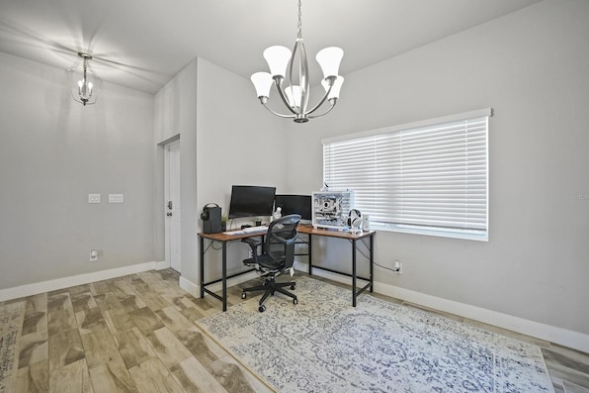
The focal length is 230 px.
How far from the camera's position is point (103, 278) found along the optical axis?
11.0 feet

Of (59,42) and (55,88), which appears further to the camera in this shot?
(55,88)

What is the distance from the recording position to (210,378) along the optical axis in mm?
1601

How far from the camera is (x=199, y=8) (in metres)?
2.10

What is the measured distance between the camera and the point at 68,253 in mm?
3107

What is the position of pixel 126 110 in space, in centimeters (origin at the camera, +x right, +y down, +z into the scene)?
(-264, -136, 360)

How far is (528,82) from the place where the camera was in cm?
206

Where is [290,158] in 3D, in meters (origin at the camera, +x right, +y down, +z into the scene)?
(-0.08, -0.64, 3.92)

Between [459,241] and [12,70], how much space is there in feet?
18.1

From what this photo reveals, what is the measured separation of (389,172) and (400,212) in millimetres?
509

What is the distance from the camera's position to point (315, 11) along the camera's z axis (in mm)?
2107

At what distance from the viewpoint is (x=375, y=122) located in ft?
9.83

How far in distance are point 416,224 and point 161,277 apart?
364 cm

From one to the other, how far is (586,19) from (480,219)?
5.81ft

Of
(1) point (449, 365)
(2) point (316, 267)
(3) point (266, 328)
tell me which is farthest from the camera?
(2) point (316, 267)

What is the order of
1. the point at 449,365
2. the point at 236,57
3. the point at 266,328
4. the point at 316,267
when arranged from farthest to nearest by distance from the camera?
the point at 316,267 → the point at 236,57 → the point at 266,328 → the point at 449,365

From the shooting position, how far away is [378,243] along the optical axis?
296cm

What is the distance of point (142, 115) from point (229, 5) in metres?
2.60

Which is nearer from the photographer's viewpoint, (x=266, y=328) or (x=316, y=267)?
(x=266, y=328)

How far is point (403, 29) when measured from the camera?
7.72 ft

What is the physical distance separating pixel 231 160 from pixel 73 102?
7.56ft

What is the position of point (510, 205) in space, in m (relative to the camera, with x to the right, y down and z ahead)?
(2.01, 0.08, 2.15)
